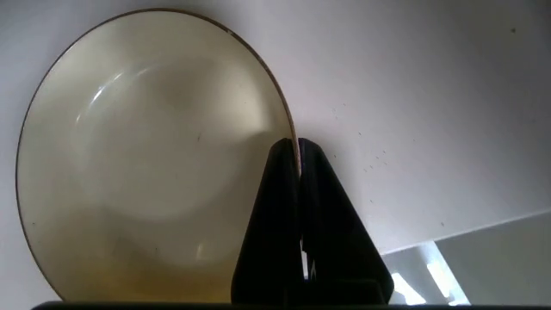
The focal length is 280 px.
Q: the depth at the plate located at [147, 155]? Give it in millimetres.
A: 169 millimetres
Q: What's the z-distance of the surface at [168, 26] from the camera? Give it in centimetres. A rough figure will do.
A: 15 centimetres
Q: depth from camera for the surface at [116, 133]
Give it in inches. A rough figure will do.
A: 7 inches
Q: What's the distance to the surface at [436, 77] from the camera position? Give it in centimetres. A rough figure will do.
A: 16 centimetres
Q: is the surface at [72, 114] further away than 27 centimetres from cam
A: no
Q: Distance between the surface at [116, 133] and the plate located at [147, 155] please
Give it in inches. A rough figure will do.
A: 1 inch
